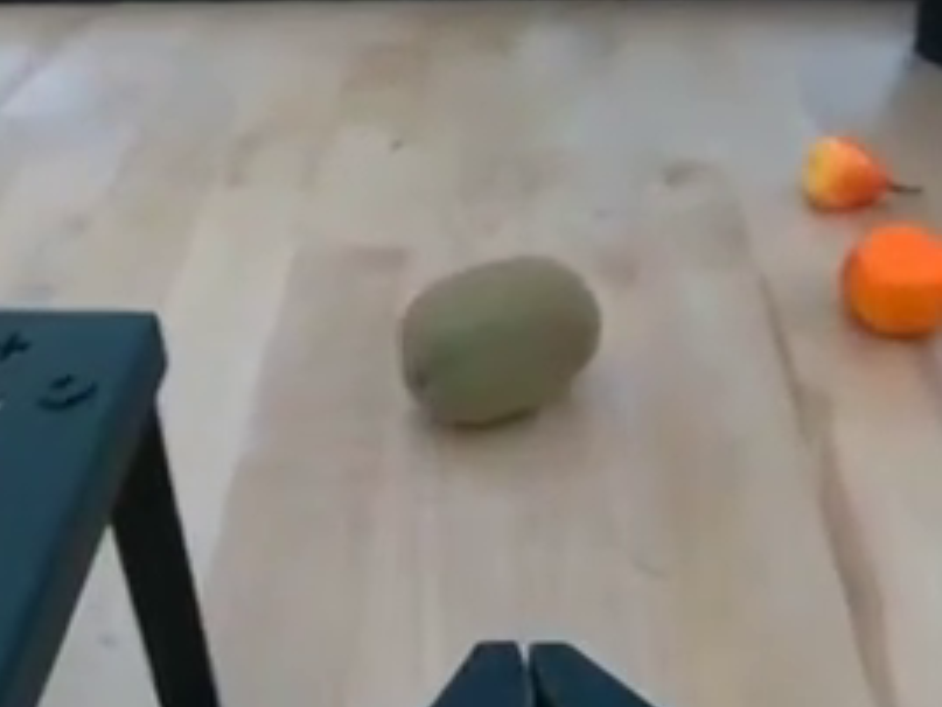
Q: Am I right that the fruit at <502, 341> is wider than 46 mm? Answer yes or no.
A: Yes.
